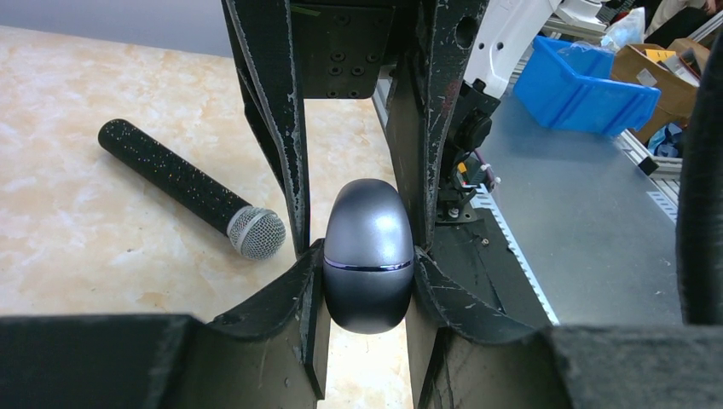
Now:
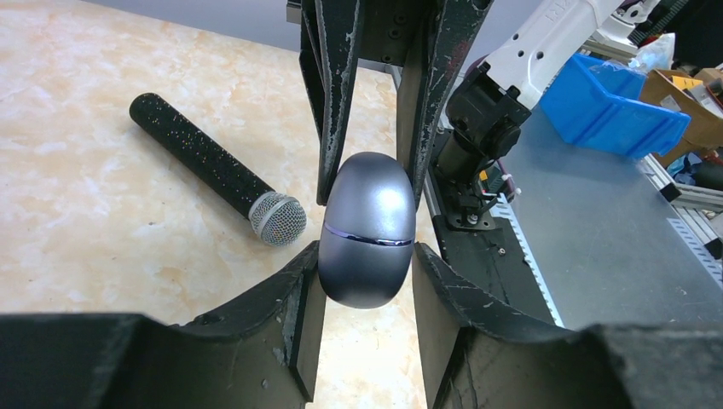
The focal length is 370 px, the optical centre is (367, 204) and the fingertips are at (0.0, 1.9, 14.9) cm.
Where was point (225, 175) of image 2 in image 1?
[200, 194]
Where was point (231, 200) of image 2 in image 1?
[208, 219]
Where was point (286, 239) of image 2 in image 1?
[266, 253]
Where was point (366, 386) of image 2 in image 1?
[358, 390]
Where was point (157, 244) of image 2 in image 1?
[137, 271]
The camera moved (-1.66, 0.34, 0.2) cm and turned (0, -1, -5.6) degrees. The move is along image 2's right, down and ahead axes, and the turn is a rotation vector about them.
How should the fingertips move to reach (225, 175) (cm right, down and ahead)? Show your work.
Same point in image 1: (200, 194)
Lens distortion: small
With the camera's turn undone = (200, 194) rotated by (0, 1, 5.6) degrees = (209, 178)
Shift in x = 209 - 225 = -16 px
Pixels from centre = 209 - 367 = -158 px
Depth = (focal length * move right - pixels from centre * move ahead) / shift = (370 * (-1.66) - (-158) * 0.2) / (-16) = (-614.2 - (-31.6)) / (-16) = -582.6 / (-16) = 36.4 cm
Right of the camera = (x - centre x) * depth / focal length = (225 - 367) * 36.4 / 370 = -14.0 cm
Down from the camera = (y - centre y) * depth / focal length = (175 - 204) * 36.4 / 370 = -2.9 cm
From the fingertips = (right, down, depth) - fingertips = (-14.0, -2.9, 36.4) - (0.0, 1.9, 14.9) = (-14.0, -4.8, 21.5) cm
Between the fingers? no
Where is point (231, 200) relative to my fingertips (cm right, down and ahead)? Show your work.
Same point in image 1: (208, 219)
Lens distortion: small
With the camera's turn undone = (208, 219) rotated by (0, 1, 5.6) degrees = (215, 204)
Shift in x = 215 - 231 = -16 px
Pixels from centre = 215 - 367 = -152 px
Depth = (focal length * move right - pixels from centre * move ahead) / shift = (370 * (-1.66) - (-152) * 0.2) / (-16) = (-614.2 - (-30.4)) / (-16) = -583.8 / (-16) = 36.5 cm
Right of the camera = (x - centre x) * depth / focal length = (231 - 367) * 36.5 / 370 = -13.4 cm
Down from the camera = (y - centre y) * depth / focal length = (200 - 204) * 36.5 / 370 = -0.4 cm
From the fingertips = (right, down, depth) - fingertips = (-13.4, -0.4, 36.5) - (0.0, 1.9, 14.9) = (-13.4, -2.3, 21.6) cm
Between the fingers? no
